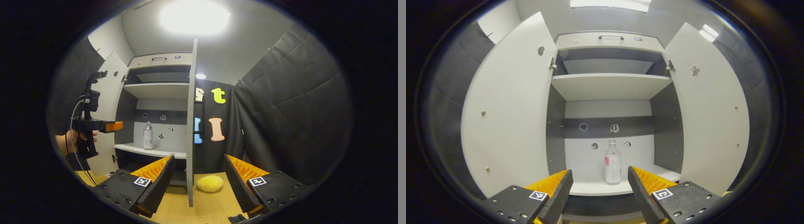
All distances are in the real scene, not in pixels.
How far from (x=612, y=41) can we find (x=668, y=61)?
0.936ft

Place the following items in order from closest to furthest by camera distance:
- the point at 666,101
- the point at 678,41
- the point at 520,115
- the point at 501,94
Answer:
the point at 501,94 < the point at 520,115 < the point at 678,41 < the point at 666,101

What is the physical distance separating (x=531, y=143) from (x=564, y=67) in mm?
515

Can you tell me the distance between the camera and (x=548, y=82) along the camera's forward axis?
367mm

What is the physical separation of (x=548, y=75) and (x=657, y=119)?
61.1cm

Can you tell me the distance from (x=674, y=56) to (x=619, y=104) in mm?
437

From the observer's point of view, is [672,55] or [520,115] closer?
[520,115]

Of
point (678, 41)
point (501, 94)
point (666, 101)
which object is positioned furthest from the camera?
point (666, 101)

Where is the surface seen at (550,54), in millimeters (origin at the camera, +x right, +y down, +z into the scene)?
(-210, -257, 358)

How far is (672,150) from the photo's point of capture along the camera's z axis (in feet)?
1.466

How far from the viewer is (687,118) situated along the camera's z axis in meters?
0.362

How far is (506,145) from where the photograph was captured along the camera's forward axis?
15.5 cm

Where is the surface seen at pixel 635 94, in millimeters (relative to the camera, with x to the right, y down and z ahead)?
(173, -113, 615)

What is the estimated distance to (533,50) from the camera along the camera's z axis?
0.237 meters

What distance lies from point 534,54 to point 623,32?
486mm

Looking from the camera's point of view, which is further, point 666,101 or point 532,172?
point 666,101

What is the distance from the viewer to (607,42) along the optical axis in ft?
1.450

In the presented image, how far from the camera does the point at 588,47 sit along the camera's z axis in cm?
43.6

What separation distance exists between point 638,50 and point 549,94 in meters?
0.469

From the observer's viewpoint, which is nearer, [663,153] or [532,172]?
[532,172]

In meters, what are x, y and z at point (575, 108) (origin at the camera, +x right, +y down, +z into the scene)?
(-0.170, -0.023, 0.652)

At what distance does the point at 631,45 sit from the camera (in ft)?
1.462

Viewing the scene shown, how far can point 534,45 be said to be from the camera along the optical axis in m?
0.234
